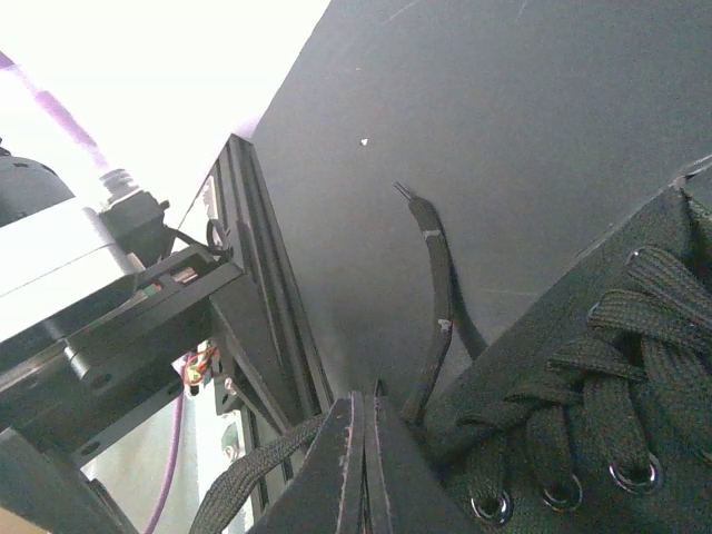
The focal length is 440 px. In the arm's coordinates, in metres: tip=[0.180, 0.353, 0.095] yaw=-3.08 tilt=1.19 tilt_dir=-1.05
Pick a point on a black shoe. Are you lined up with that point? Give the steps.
Black shoe: pixel (574, 428)
Going straight down, the gripper lands at: (445, 434)
Error right in the image ≈ 0.029 m
Error up in the image ≈ -0.002 m
Image right, in the arm's axes = (cos(yaw), sin(yaw)) = (cos(-3.08), sin(-3.08)) = (-0.998, -0.062)
Image up, in the arm's axes = (-sin(yaw), cos(yaw)) = (0.062, -0.998)
Move = error right × image right + error up × image up = 0.029 × (-0.998, -0.062) + (-0.002) × (0.062, -0.998) = (-0.029, 0.000) m
New position = tip + move = (0.180, 0.353) + (-0.029, 0.000) = (0.151, 0.353) m
Length of the move = √((-0.029)² + 0.000²) = 0.029 m
Lined up (within 0.02 m)? 0.029 ≥ 0.02, so no
